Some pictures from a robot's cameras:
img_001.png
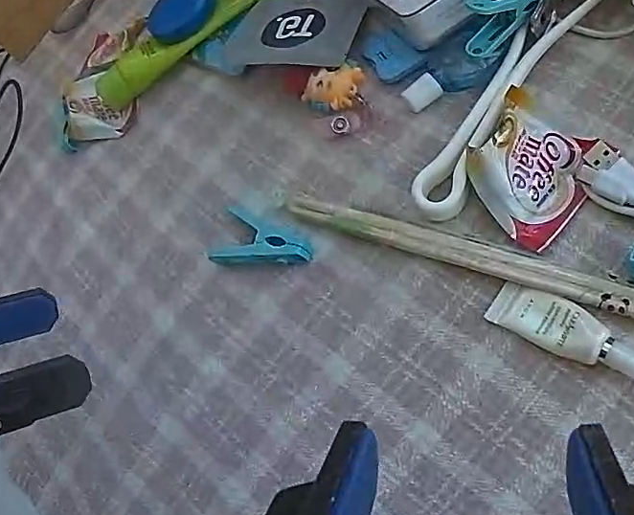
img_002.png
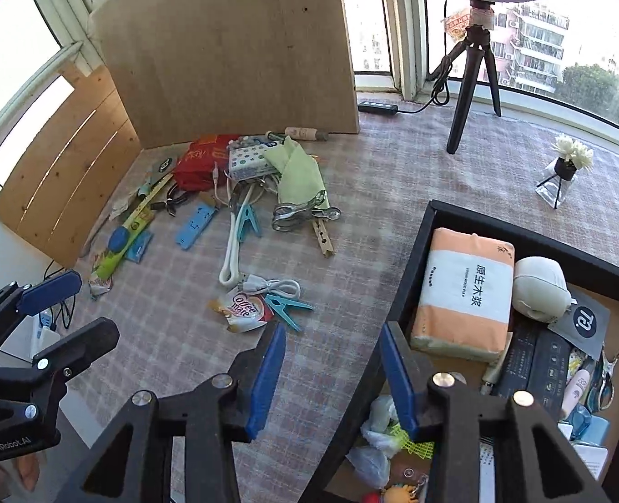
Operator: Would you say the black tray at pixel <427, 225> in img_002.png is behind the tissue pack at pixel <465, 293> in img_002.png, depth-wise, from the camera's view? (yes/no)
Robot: yes
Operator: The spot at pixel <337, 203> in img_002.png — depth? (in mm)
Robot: approx. 349 mm
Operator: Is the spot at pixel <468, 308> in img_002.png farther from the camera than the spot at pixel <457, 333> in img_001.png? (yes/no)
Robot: no
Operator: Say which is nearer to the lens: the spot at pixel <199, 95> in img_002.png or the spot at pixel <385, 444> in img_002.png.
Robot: the spot at pixel <385, 444> in img_002.png
